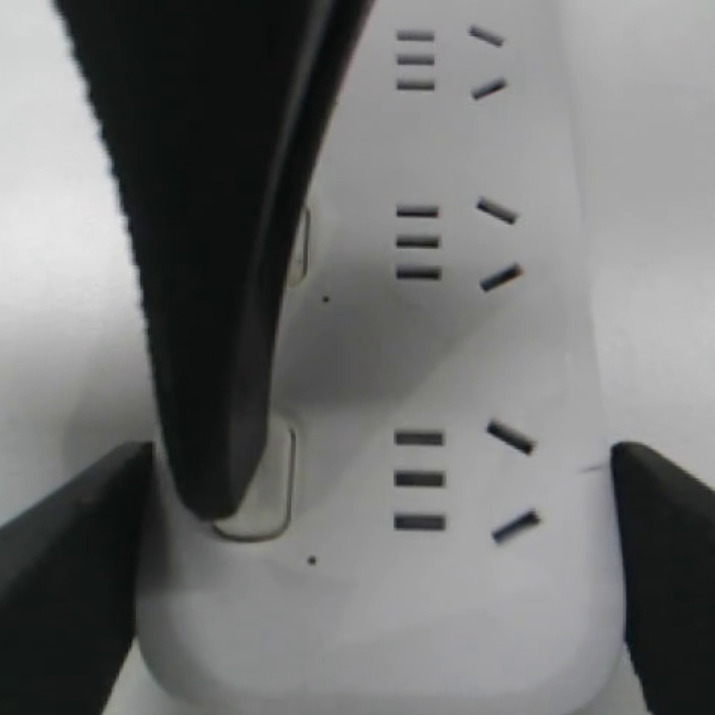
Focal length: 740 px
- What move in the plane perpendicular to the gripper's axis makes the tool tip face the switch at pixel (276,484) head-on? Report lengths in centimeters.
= 1.7 left / 1.1 up
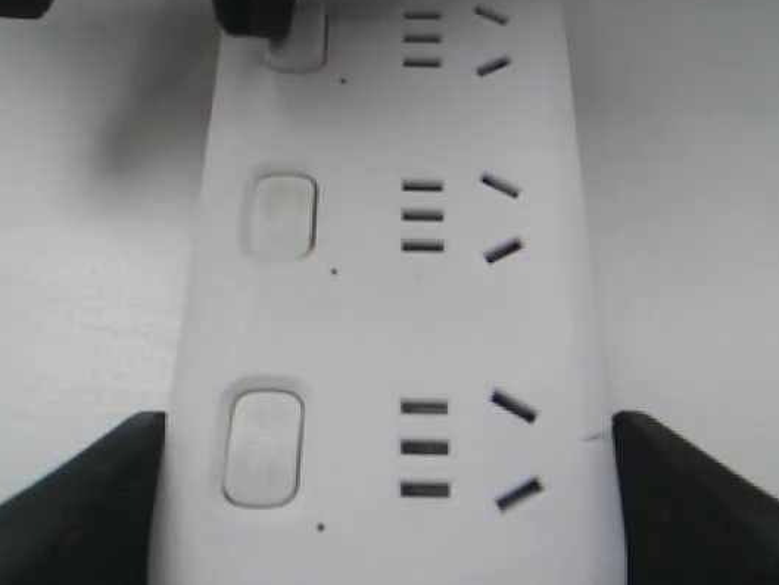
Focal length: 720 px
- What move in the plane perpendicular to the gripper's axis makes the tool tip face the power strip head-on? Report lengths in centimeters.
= 0.6 left / 2.5 up
